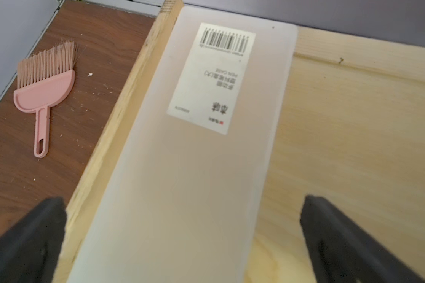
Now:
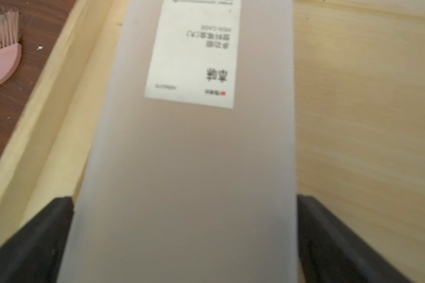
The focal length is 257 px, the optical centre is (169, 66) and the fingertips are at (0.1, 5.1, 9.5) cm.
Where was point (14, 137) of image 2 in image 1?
[97, 150]
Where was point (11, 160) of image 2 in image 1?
[96, 164]
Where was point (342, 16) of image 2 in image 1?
[355, 78]
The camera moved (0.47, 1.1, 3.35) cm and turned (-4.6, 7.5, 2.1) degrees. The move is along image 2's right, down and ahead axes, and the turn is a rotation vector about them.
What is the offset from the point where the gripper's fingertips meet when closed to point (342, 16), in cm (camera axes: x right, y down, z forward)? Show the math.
Same point in image 1: (355, 78)
Lens distortion: small, but non-square pixels can throw off triangulation
Estimated depth ≈ 12.4 cm
Right of the camera = (x − centre x) × depth / focal length = (342 − 169) × 12.4 / 257 = 8.3 cm
Down from the camera = (y − centre y) × depth / focal length = (16 − 66) × 12.4 / 257 = -2.4 cm
From the fingertips = (right, down, depth) − fingertips = (8.3, -2.4, 12.4) − (0.1, 5.1, 9.5) = (8.2, -7.5, 2.9) cm
Would closing now pinch that exact spot? no
